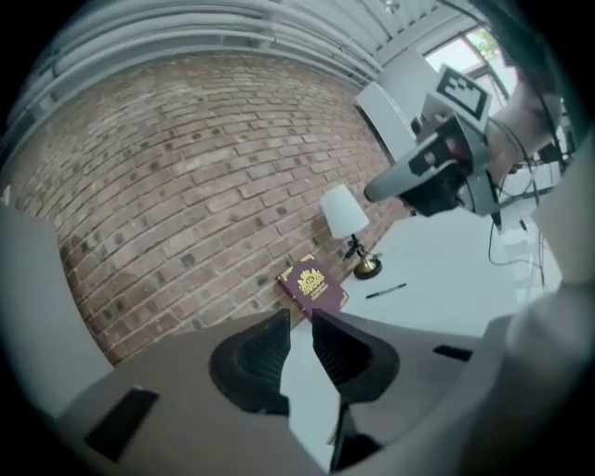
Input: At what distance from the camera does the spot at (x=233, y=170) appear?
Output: 45.6 cm
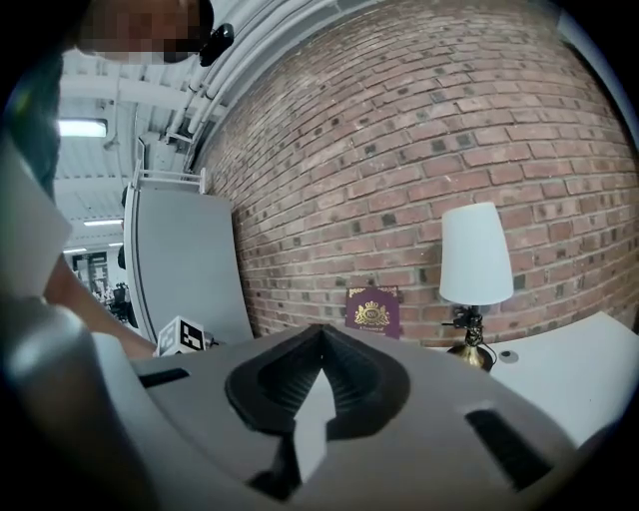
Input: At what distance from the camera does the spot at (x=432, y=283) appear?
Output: 36.0 cm
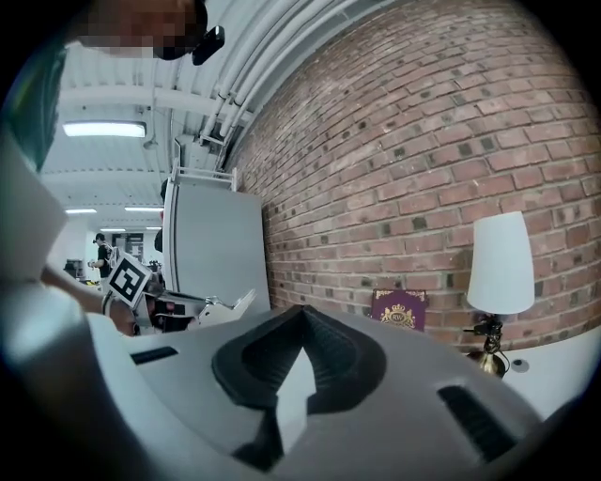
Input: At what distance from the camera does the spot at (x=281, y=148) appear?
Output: 84.6 cm
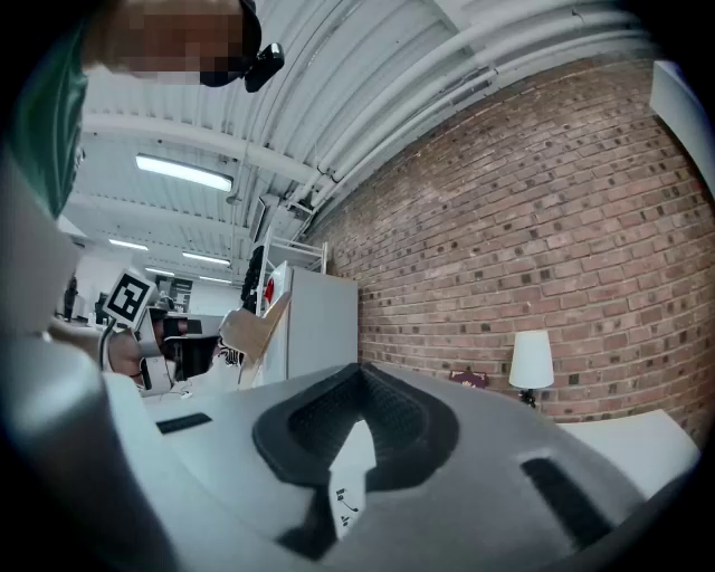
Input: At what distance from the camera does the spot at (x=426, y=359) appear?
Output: 79.9 cm
